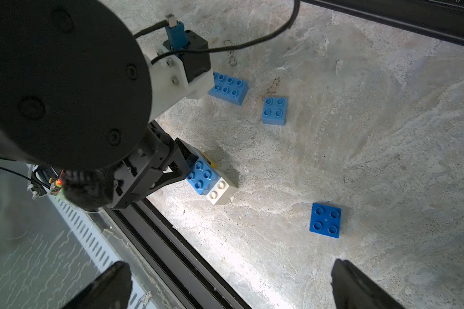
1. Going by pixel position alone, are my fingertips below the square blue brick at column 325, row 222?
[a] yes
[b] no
a
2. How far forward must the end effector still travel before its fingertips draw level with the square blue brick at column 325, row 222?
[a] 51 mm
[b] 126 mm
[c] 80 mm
b
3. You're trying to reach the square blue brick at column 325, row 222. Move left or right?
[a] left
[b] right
b
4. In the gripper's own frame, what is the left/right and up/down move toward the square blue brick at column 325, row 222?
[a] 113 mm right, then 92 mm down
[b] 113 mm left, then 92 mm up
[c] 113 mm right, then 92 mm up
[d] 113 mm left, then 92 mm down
a
